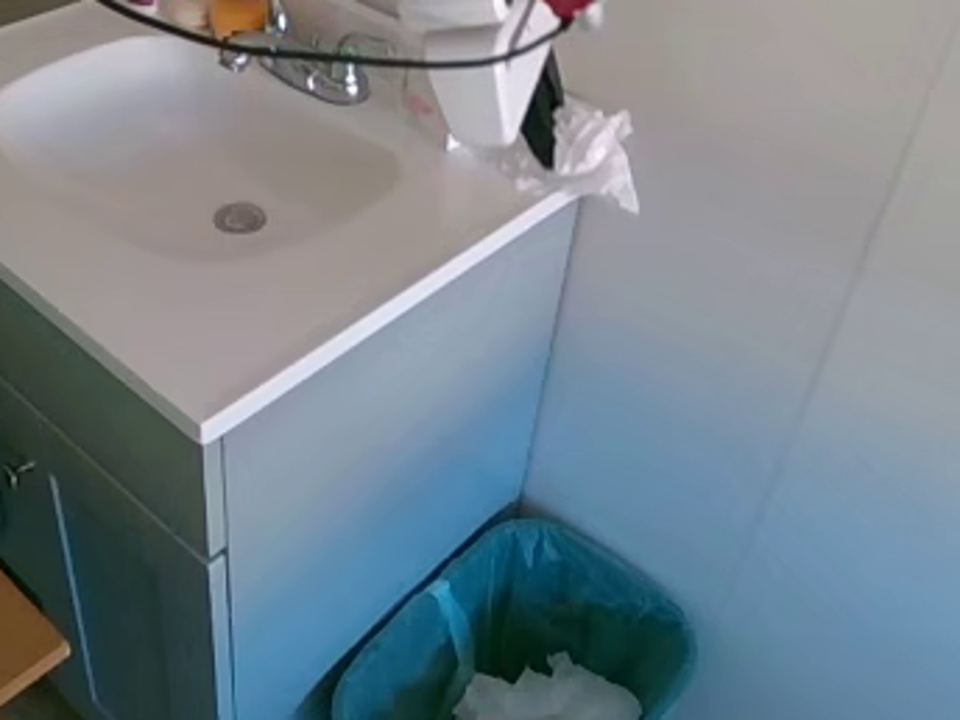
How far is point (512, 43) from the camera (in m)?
0.66
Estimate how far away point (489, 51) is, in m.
0.61
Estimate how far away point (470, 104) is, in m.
0.64
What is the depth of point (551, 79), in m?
0.74
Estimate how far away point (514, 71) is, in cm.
65.8
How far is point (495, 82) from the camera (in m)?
0.62
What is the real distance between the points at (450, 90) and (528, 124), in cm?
12.5
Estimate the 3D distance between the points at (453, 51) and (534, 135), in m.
0.15
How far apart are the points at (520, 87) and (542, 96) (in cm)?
6.1
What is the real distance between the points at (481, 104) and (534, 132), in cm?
12.7
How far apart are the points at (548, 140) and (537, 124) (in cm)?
1.8
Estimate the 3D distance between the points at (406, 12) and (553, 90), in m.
0.16
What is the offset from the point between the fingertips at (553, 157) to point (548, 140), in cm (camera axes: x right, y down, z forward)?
-0.8, -1.0, -2.5
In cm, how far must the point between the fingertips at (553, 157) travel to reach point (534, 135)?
3.4
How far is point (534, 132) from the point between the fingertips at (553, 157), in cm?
3.7
